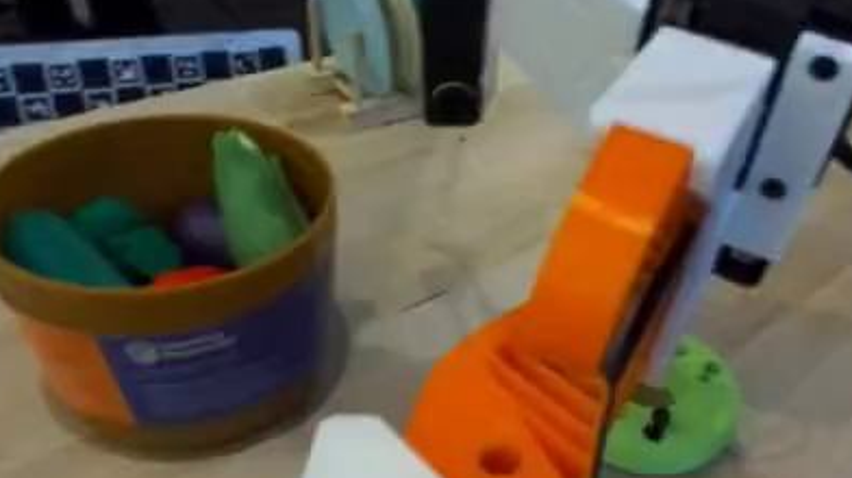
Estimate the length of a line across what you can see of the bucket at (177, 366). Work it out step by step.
Actual span ~ 15.8 cm
Edge pixels: (153, 116), (153, 450)
Apparent span = 450 - 116 = 334 px
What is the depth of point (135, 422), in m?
0.321
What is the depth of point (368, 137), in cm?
58.1
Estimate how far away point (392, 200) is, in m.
0.519
